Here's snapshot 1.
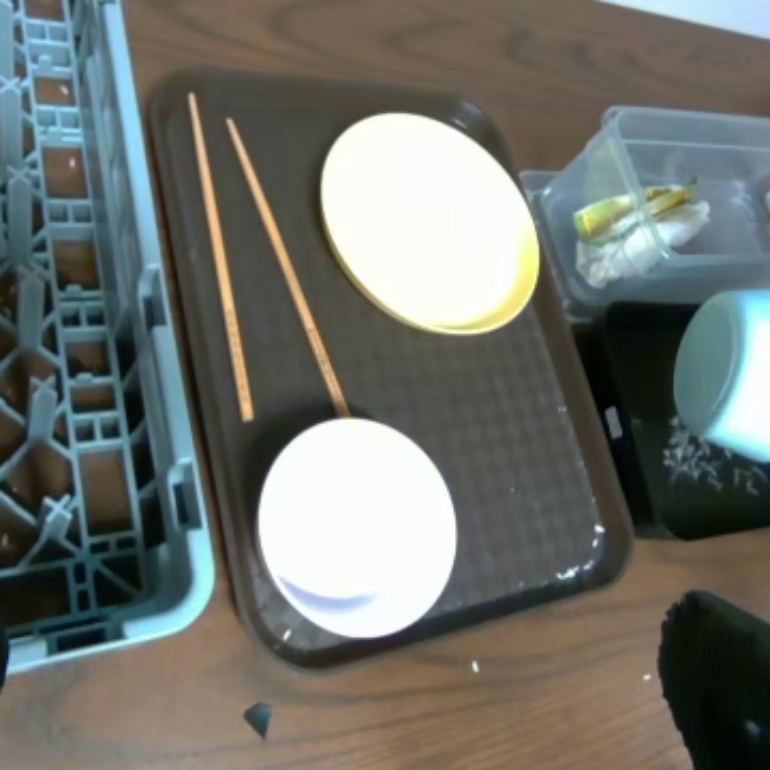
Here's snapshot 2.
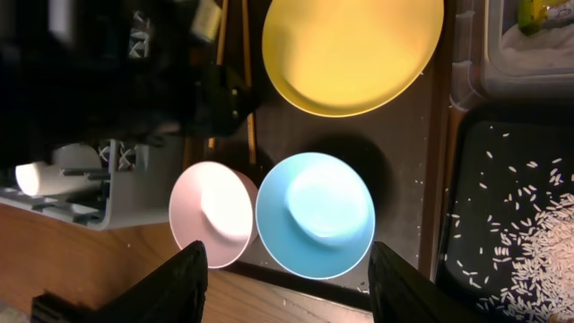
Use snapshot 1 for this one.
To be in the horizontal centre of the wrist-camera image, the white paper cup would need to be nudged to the left.
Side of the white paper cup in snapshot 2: left.
